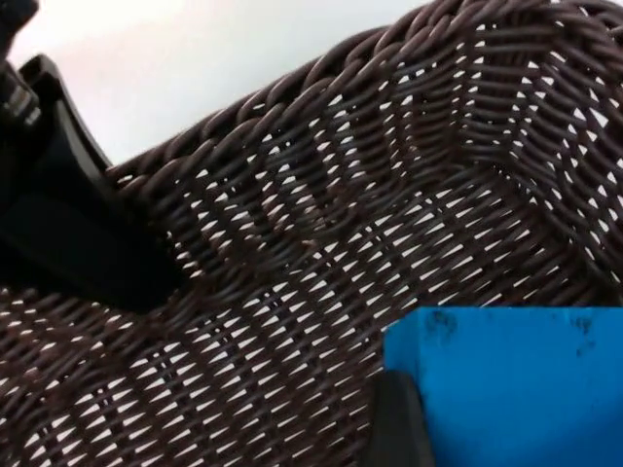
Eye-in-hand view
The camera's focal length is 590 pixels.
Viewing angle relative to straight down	24°
